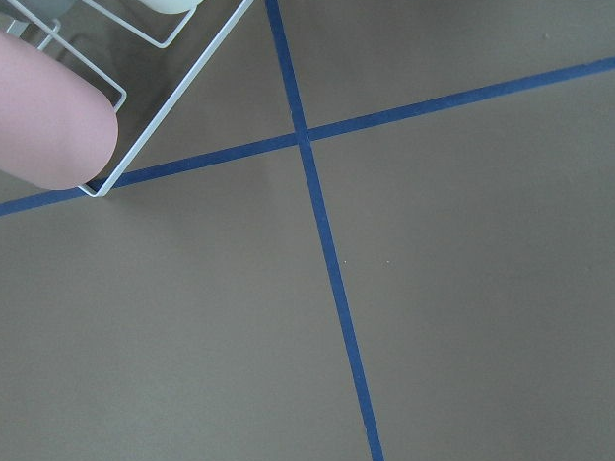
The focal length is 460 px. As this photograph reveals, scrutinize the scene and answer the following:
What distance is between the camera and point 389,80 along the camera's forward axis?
1.195 feet

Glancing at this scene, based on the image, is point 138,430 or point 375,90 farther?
point 138,430

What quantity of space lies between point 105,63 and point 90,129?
0.10m

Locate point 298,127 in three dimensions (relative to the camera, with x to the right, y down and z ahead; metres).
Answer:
(-0.008, -0.083, 0.368)

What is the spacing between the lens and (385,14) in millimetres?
360

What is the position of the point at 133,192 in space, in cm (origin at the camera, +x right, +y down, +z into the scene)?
(-14.1, -3.1, 37.4)

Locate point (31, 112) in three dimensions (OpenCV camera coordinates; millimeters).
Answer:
(-150, -64, 249)

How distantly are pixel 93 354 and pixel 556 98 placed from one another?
0.43 meters

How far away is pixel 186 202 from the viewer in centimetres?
37.4

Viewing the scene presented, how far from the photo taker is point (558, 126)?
0.37 metres

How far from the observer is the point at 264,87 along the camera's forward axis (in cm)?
36.5

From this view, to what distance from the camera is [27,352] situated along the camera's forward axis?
0.39 meters

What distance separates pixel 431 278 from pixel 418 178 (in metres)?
0.08

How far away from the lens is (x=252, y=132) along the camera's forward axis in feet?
1.21

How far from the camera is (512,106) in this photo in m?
0.36

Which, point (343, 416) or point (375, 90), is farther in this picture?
point (343, 416)

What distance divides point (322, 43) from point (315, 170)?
3.92 inches

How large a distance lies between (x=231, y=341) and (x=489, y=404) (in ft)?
0.74

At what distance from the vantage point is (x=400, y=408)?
0.39 meters

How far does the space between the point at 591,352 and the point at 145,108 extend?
0.42m
